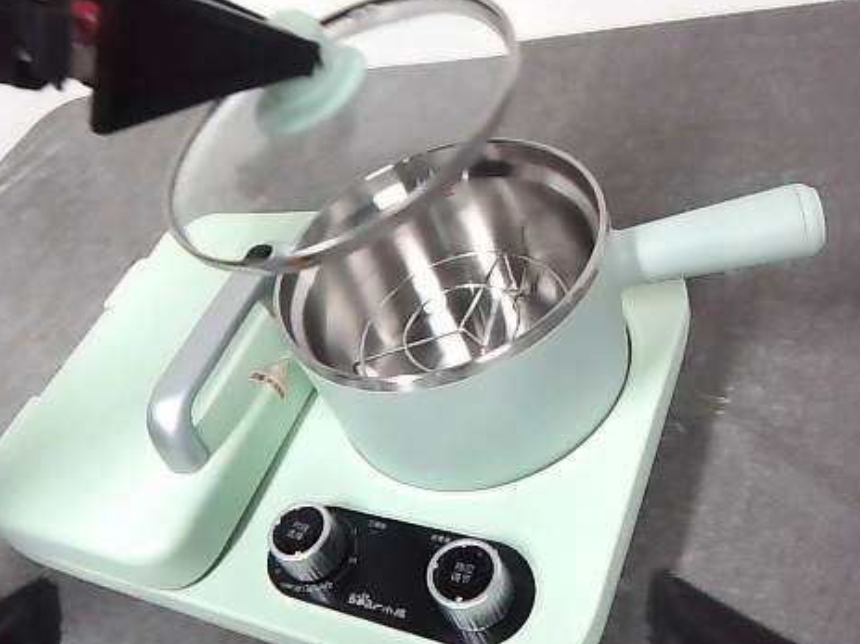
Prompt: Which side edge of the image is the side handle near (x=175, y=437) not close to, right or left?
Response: right

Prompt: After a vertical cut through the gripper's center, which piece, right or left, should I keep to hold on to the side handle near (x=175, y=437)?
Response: left

